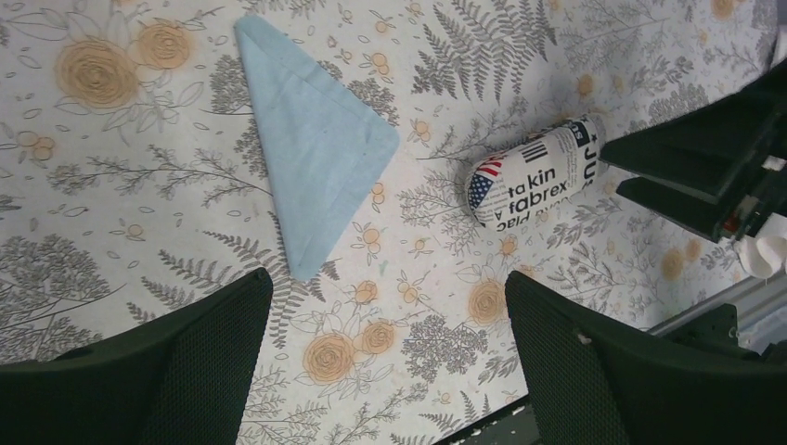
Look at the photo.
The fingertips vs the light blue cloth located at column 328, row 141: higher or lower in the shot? lower
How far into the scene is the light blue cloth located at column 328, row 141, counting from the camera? 29 cm
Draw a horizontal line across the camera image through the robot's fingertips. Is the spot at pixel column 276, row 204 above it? yes
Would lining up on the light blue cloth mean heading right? no
